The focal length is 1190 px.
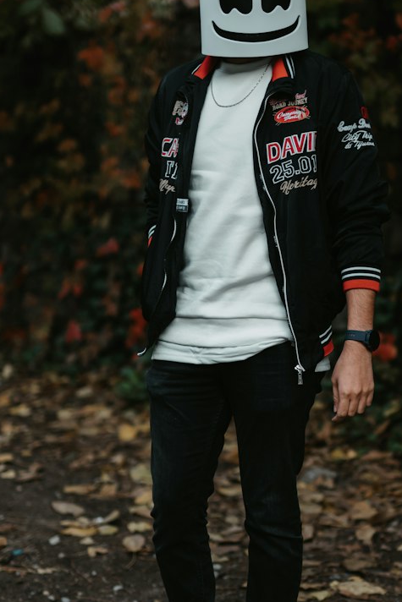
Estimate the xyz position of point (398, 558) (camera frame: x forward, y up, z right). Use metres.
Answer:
(4.80, -1.06, 0.81)

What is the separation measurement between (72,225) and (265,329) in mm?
5301

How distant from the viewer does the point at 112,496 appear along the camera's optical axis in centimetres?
577

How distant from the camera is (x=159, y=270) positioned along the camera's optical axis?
3.31 metres

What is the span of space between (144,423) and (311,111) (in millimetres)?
3937

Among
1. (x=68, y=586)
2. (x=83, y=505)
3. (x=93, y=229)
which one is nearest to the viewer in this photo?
(x=68, y=586)

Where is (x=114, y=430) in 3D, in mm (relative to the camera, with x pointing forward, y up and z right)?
(6864, -747, -494)

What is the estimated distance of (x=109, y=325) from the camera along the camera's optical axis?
7944 mm

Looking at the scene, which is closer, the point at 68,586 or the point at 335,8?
the point at 68,586

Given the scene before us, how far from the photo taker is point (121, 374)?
7.70 meters

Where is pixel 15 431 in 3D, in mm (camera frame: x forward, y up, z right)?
(7032, -766, -1081)

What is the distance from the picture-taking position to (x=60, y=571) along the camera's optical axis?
4800mm

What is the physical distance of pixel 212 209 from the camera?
3.25 m

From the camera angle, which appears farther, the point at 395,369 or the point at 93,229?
the point at 93,229

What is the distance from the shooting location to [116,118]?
789 cm

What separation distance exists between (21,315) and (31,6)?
245 centimetres

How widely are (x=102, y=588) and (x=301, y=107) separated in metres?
2.27

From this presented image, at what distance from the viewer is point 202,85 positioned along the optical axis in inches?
131

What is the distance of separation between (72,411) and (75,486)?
4.69 ft

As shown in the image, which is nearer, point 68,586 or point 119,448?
point 68,586

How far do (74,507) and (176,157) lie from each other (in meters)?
2.71

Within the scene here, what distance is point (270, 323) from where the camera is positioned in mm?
3186

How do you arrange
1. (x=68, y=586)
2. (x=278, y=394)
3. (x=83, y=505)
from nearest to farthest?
(x=278, y=394)
(x=68, y=586)
(x=83, y=505)
